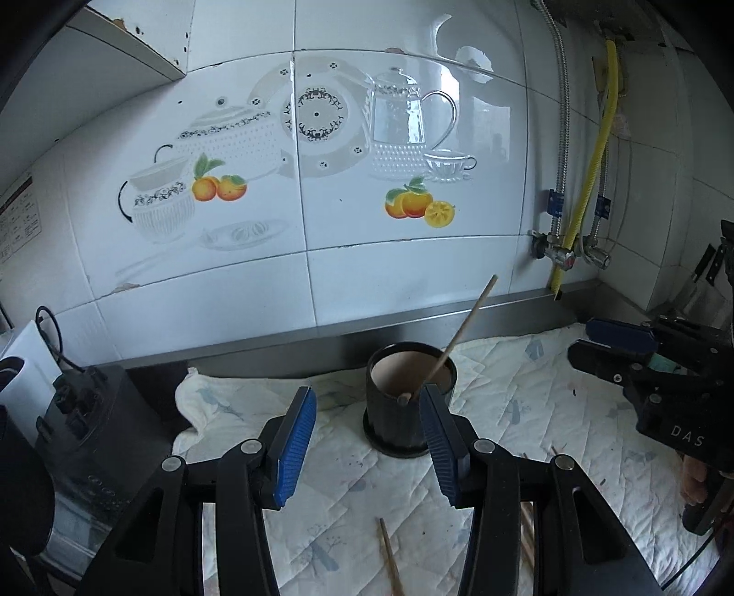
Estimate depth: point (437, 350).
Maybe 13.6 inches.
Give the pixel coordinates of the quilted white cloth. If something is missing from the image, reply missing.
(330, 495)
